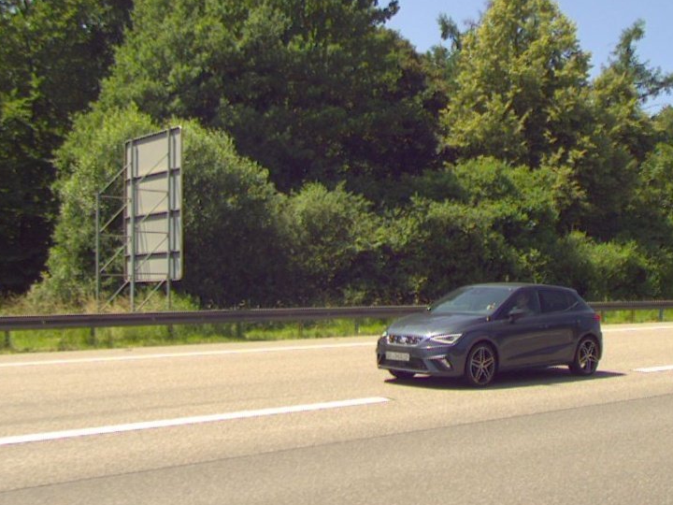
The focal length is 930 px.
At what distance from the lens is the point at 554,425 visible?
953 centimetres

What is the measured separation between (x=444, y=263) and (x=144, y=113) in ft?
41.0

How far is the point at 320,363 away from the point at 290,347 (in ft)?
13.2

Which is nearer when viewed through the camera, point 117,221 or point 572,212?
point 117,221

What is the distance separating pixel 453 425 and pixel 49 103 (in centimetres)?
3641

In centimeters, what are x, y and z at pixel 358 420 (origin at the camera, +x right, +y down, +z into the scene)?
(23, 170, 969)

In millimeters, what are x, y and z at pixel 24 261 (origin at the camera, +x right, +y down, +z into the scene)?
(-13298, 369, 39445)

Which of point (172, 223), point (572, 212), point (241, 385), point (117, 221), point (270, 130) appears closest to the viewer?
point (241, 385)

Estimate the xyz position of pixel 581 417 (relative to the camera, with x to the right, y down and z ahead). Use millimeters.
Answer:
(2653, 1719, 10017)

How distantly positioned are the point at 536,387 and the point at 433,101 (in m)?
39.4

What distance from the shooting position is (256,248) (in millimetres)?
29966

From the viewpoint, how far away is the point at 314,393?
12.2 metres

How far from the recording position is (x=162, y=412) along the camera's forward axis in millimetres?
10270

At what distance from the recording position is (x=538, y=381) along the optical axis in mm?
13615

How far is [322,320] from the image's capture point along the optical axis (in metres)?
29.2

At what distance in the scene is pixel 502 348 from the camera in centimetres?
1339

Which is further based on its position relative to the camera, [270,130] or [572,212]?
[572,212]

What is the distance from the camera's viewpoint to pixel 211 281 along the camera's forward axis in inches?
1164

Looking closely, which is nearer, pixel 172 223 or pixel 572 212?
pixel 172 223

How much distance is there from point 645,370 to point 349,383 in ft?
17.1

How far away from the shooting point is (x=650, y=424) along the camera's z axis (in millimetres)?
9717

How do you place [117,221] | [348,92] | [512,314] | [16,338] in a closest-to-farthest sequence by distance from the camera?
[512,314]
[16,338]
[117,221]
[348,92]

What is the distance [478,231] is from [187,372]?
900 inches
